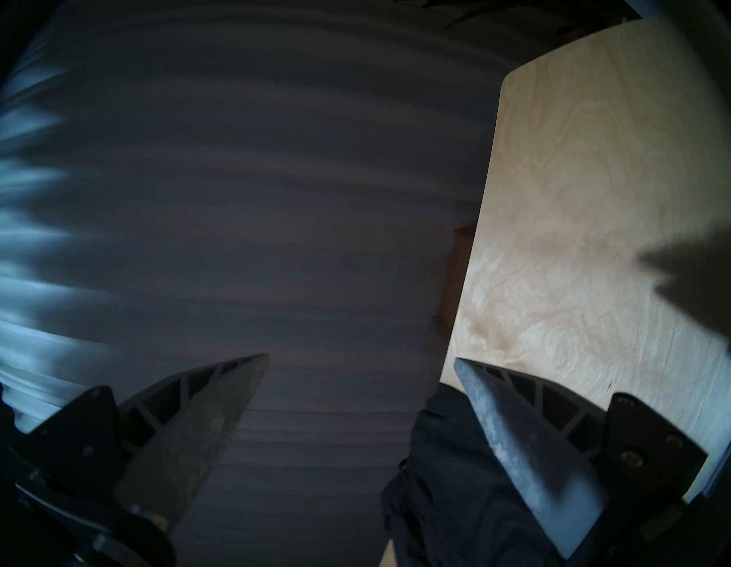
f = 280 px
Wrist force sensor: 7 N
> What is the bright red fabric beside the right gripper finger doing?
The fabric beside the right finger is black, not bright red, and it is just lying bunched up.
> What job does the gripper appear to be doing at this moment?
The gripper is open near dark fabric by a wooden surface, perhaps to handle the fabric, but the exact task isn't clear.
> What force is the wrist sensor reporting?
7 N
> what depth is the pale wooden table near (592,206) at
20.0 cm
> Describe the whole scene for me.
An open two-fingered gripper reaches in from the bottom of a dim view. A pale wooden surface fills much of the right side, with black fabric near its lower edge. Grey, rippled material covers most of the left side, with a bluish glow at the far left.
